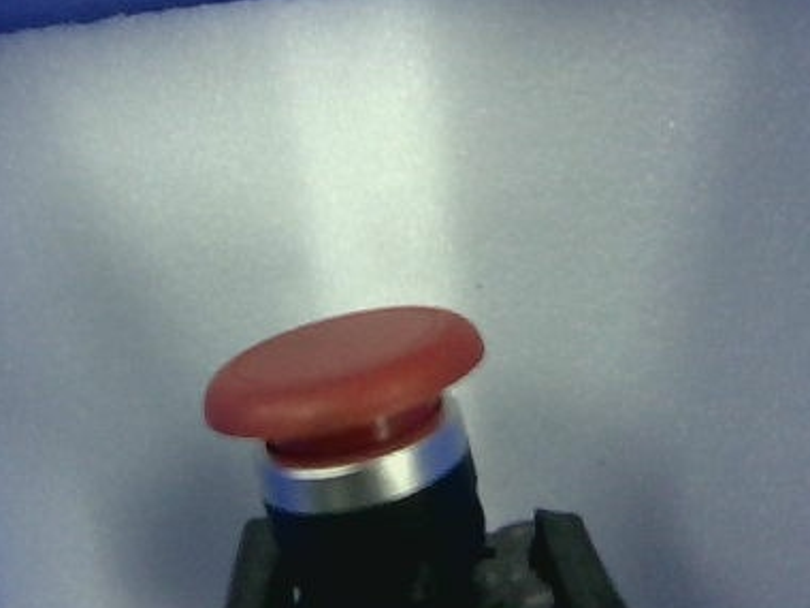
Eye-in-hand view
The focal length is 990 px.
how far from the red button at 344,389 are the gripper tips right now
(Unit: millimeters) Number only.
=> 46
